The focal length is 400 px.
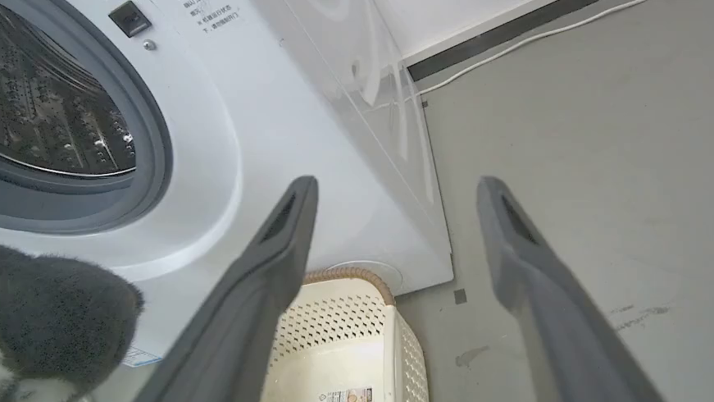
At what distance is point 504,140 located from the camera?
68.2 cm

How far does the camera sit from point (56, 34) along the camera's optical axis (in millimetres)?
304

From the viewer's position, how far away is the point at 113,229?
491 millimetres

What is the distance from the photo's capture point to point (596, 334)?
6.6 centimetres

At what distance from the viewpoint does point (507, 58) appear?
0.797 metres

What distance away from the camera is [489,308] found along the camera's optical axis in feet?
1.734

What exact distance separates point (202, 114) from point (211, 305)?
32.2 cm

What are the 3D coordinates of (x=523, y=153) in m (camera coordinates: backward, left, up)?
(-0.645, -0.276, 0.079)

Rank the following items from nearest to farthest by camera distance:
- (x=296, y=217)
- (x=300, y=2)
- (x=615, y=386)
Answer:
1. (x=615, y=386)
2. (x=296, y=217)
3. (x=300, y=2)

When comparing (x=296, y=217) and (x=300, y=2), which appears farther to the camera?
(x=300, y=2)

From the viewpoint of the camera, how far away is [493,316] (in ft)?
1.703

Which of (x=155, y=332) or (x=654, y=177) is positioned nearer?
(x=654, y=177)

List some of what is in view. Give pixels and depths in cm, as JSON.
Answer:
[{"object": "basket", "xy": [372, 316], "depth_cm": 54.0}]

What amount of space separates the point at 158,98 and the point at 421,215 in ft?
1.008

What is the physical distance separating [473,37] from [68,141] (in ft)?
2.404

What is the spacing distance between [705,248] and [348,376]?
0.469m

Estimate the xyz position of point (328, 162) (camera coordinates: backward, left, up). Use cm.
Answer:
(-37.7, 2.7, 3.7)

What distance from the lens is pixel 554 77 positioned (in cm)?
70.4
